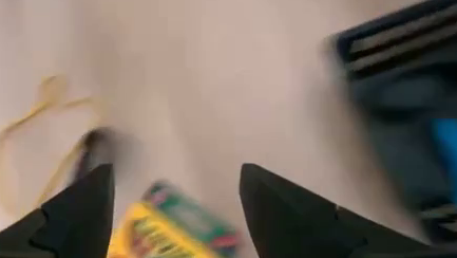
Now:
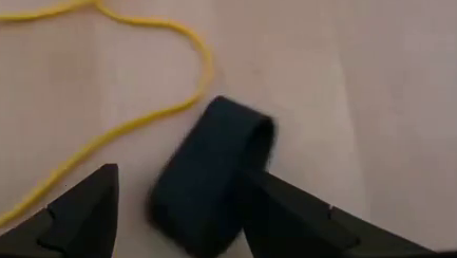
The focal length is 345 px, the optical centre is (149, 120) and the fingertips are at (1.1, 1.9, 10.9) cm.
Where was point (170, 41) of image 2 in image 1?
[83, 110]
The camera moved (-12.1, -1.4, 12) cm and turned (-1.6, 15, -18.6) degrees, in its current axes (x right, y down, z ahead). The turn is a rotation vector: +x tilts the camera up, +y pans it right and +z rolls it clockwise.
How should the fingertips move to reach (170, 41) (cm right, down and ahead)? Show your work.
Same point in image 1: (83, 110)
Lens distortion: small
With the camera's turn undone = (83, 110) rotated by (1.6, -15, 18.6) degrees = (-7, 61)
Parallax in x = -7 - 170 = -177 px
Pixels from centre = -7 - 149 = -156 px
Depth = (focal length × move right - pixels from centre × move ahead) / parallax = (345 × (-12.1) - (-156) × 12) / (-177) = (-4174.5 - (-1872)) / (-177) = -2302.5 / (-177) = 13.0 cm
Right of the camera = (x - centre x) × depth / focal length = (170 - 149) × 13.0 / 345 = 0.8 cm
Down from the camera = (y - centre y) × depth / focal length = (41 - 120) × 13.0 / 345 = -3.0 cm
Offset = (right, down, depth) - fingertips = (0.8, -3.0, 13.0) - (1.1, 1.9, 10.9) = (-0.3, -4.9, 2.1) cm
Between the fingers? no
